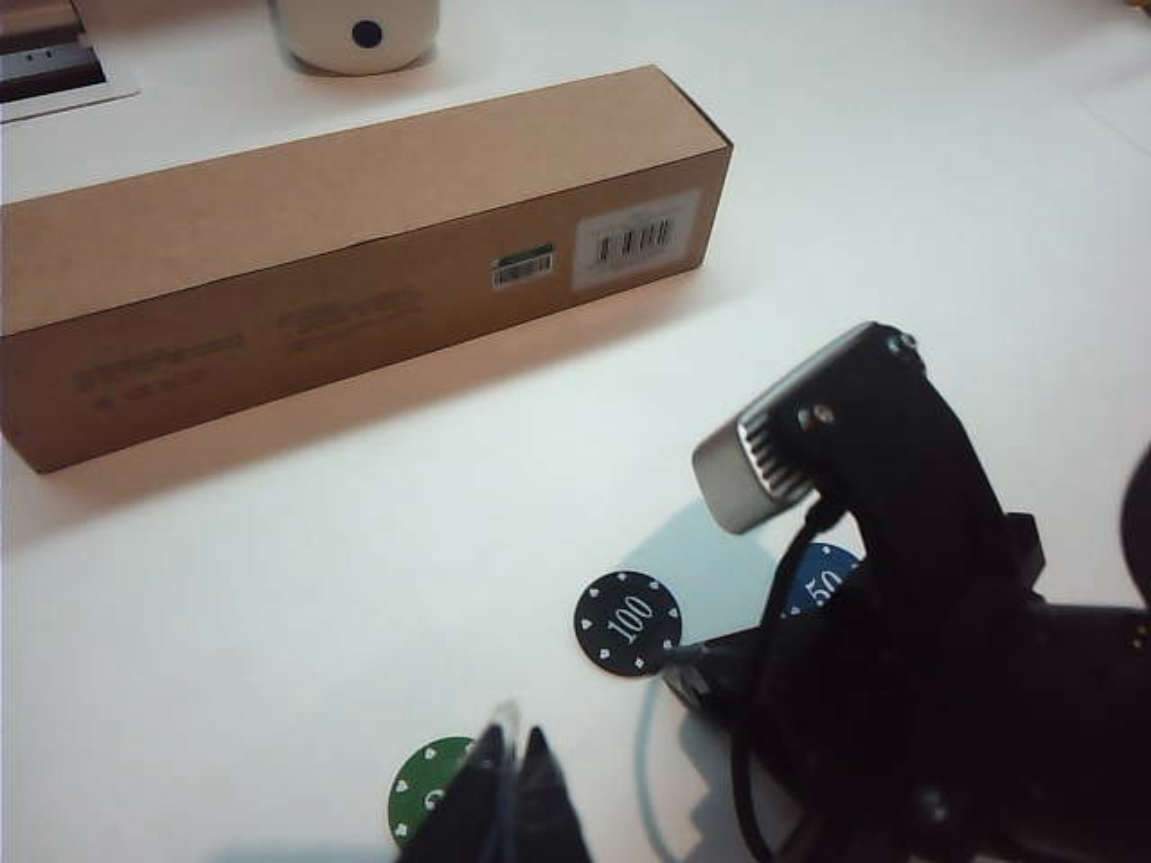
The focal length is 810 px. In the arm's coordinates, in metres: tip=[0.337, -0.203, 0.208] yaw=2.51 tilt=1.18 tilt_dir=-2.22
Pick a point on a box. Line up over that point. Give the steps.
Box: pixel (342, 250)
Spot straight below the gripper: below the image
Offset right in the image: about -0.078 m
Offset up in the image: about 0.201 m
Image right, in the arm's axes = (cos(yaw), sin(yaw)) = (cos(2.51), sin(2.51)) = (-0.807, 0.590)
Image up, in the arm's axes = (-sin(yaw), cos(yaw)) = (-0.590, -0.807)
Move = offset right * image right + offset up * image up = -0.078 * (-0.807, 0.590) + 0.201 * (-0.590, -0.807) = (-0.056, -0.208) m
New position = tip + move = (0.337, -0.203) + (-0.056, -0.208) = (0.281, -0.411) m
Length of the move = sqrt((-0.056)^2 + (-0.208)^2) = 0.215 m
Lined up before the move (within 0.02 m)? 0.215 >= 0.02, so no
